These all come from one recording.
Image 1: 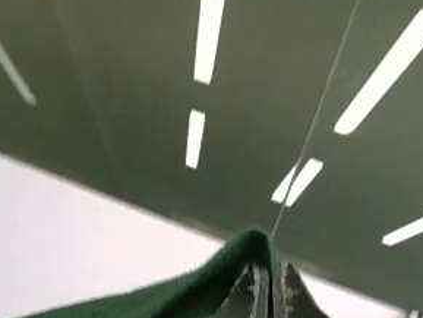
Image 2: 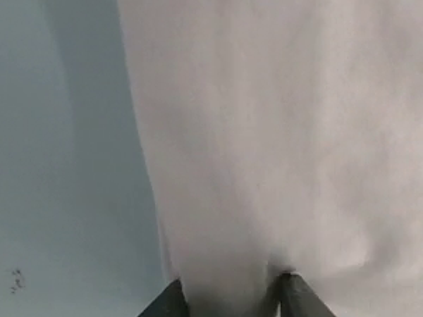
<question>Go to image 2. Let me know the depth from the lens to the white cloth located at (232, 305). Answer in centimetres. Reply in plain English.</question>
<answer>Estimated at 14.6 cm.</answer>
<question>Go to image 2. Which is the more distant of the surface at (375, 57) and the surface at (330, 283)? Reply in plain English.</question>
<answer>the surface at (330, 283)</answer>
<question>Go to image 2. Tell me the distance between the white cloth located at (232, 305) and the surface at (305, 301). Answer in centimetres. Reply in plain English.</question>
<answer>The distance is about 3.3 cm.</answer>
